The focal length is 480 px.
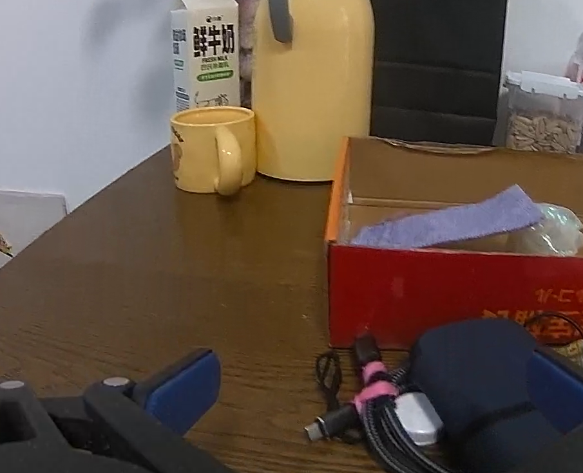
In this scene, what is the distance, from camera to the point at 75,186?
3.113 feet

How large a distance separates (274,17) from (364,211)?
0.704ft

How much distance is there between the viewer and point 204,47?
1.904ft

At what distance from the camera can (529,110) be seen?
1.838 ft

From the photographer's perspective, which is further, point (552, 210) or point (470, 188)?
point (470, 188)

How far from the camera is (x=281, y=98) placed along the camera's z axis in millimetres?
507

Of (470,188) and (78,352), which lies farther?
(470,188)

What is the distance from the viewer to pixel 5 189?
0.999 m

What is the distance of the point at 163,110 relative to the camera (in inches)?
32.63

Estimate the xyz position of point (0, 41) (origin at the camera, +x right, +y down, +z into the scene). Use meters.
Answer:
(-0.651, -0.410, 0.847)

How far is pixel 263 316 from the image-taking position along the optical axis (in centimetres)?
31.8

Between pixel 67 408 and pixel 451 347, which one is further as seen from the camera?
pixel 451 347

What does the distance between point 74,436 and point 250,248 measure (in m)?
0.316

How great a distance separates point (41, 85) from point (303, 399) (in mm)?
905

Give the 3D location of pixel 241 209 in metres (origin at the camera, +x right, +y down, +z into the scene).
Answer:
(-0.050, -0.027, 0.479)

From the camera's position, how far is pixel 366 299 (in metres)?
0.263

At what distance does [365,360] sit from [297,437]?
55 millimetres

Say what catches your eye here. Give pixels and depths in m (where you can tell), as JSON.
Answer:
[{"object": "yellow thermos", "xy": [314, 62], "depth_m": 0.485}, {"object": "bundled cable", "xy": [378, 403]}, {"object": "red cardboard box", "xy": [545, 293], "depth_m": 0.243}, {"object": "yellow mug", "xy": [214, 158], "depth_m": 0.493}, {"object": "dark blue pouch", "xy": [481, 377], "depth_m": 0.204}, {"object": "purple cloth", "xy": [442, 226], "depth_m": 0.341}]
